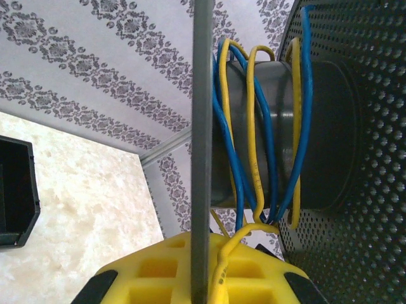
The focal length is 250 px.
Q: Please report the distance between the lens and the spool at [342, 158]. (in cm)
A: approximately 10.8cm
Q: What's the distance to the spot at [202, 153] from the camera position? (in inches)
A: approximately 1.9in
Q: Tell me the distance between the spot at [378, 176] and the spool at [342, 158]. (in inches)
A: approximately 0.7in
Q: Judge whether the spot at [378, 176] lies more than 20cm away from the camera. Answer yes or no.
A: no
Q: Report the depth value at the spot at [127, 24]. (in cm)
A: approximately 47.8cm
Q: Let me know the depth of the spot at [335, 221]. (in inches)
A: approximately 4.5in
